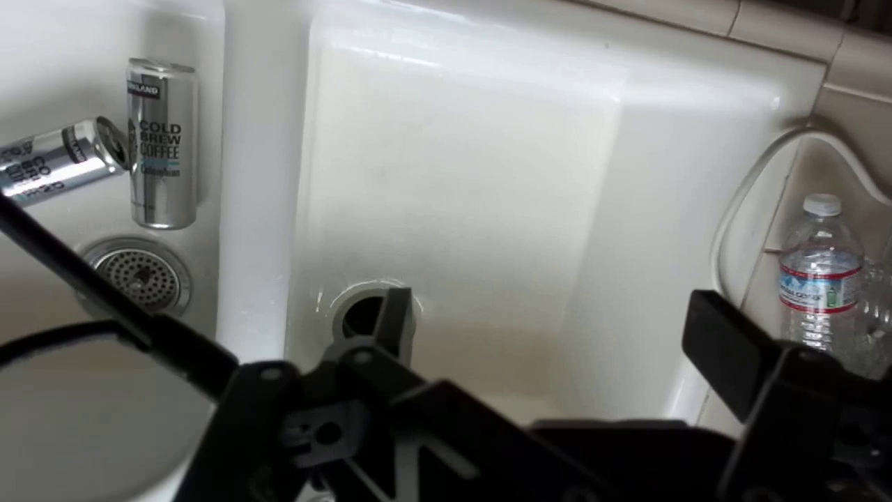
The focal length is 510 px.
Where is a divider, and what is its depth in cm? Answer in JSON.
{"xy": [258, 174], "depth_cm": 41.8}
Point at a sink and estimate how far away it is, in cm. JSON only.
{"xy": [487, 195], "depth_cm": 68.0}
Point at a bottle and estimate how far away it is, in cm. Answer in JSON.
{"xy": [822, 272], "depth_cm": 47.2}
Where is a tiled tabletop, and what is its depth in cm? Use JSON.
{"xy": [864, 115], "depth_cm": 47.2}
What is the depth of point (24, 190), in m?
0.478
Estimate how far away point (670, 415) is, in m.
0.553
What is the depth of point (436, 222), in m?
0.679
